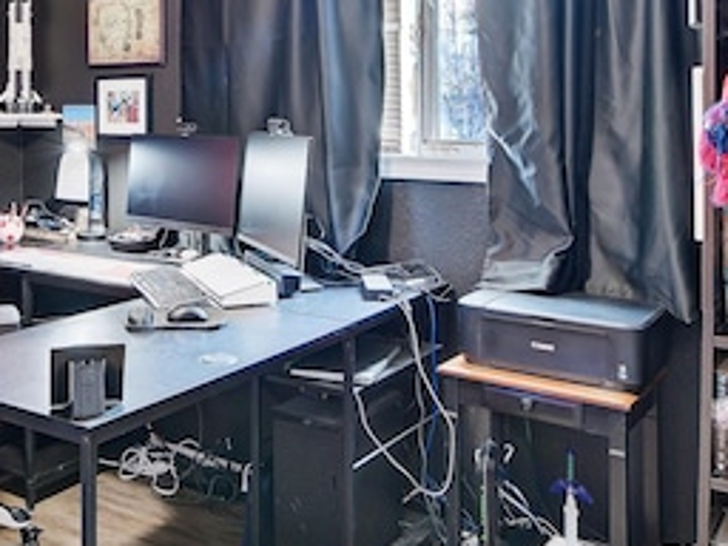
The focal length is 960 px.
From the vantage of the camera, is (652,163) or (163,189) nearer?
(652,163)

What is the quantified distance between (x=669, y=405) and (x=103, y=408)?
5.41ft

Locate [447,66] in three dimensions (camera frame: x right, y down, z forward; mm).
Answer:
(261, -666, 3131)

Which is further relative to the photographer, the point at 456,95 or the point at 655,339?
the point at 456,95

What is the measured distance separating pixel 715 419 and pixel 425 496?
898 millimetres

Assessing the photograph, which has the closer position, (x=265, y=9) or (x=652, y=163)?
(x=652, y=163)

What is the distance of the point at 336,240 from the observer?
3114 mm

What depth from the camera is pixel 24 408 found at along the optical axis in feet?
5.74

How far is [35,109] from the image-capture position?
3.64 m

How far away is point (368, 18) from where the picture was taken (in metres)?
3.02

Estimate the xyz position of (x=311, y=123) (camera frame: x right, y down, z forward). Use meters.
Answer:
(-0.18, -0.49, 3.14)

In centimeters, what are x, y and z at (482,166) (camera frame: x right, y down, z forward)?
(34, -32, 296)

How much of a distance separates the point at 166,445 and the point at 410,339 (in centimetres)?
117

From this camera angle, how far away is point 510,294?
2.77 m

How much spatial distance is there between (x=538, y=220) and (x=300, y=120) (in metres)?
0.84

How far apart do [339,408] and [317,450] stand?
139 mm

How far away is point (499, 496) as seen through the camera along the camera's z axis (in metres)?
2.96

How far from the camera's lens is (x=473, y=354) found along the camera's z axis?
2653 millimetres

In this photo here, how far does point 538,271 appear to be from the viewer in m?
2.79

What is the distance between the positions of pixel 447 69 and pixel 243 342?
1.30 metres

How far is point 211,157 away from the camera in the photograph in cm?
303
